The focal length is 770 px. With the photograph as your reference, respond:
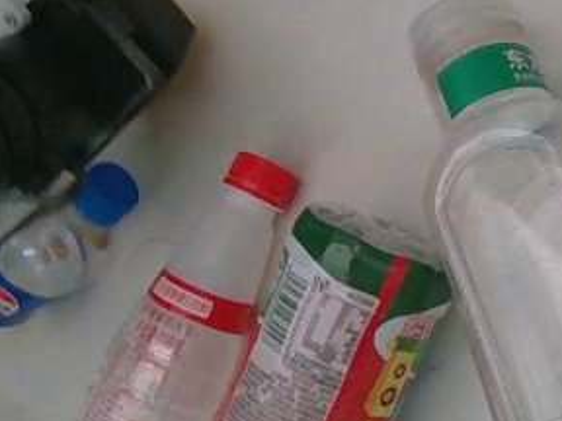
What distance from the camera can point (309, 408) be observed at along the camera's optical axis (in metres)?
0.255

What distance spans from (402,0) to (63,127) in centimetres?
15.6

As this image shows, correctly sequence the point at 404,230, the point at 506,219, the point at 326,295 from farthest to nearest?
the point at 404,230
the point at 326,295
the point at 506,219

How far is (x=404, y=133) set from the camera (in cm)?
32.3

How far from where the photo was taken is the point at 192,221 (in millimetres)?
403

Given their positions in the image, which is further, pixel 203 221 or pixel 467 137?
pixel 203 221

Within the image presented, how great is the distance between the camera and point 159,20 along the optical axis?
0.379 metres

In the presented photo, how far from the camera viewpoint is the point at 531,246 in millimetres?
212

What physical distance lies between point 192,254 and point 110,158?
14.9cm

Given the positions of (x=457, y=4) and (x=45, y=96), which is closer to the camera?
(x=457, y=4)

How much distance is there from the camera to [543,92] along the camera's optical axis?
24.5cm

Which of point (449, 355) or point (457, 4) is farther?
point (449, 355)

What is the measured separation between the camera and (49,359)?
462 millimetres

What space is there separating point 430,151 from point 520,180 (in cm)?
9.5

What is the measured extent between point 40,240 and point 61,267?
0.063ft

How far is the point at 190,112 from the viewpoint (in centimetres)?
42.3

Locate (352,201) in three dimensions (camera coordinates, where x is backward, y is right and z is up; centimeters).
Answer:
(-33.4, 3.2, 0.4)

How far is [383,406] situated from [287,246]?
6.4cm

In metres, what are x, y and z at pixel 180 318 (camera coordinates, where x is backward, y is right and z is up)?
(-0.325, -0.041, -0.045)

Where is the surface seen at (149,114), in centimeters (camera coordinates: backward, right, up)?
(-44.8, -7.4, 5.5)

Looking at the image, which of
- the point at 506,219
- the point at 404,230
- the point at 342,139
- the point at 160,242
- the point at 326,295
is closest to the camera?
the point at 506,219

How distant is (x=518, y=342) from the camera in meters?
0.210

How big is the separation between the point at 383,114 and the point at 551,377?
0.526 ft
